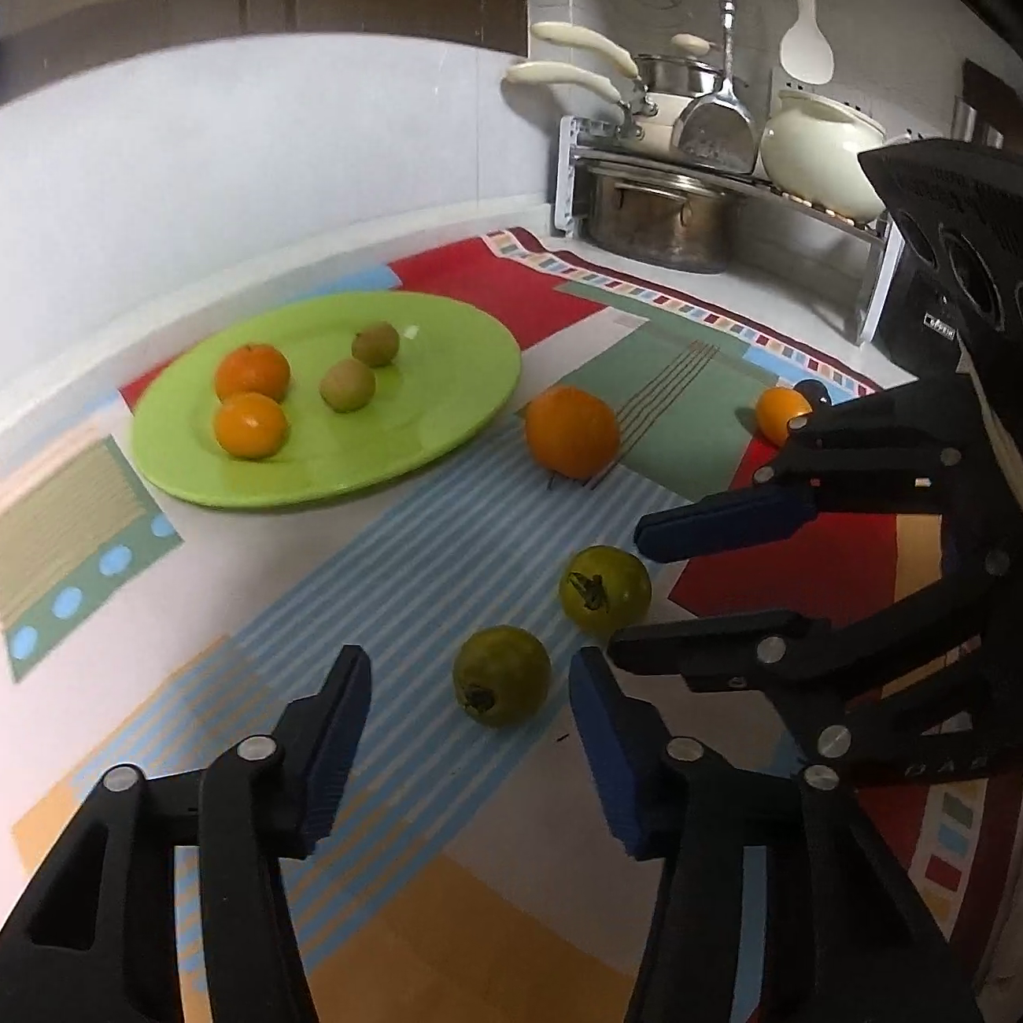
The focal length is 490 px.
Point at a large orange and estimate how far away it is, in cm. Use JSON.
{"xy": [572, 432], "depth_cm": 17.9}
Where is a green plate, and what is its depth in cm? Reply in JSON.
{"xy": [319, 479], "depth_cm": 18.0}
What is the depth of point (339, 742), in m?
0.09
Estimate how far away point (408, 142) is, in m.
0.32
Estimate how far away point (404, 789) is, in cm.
11.8
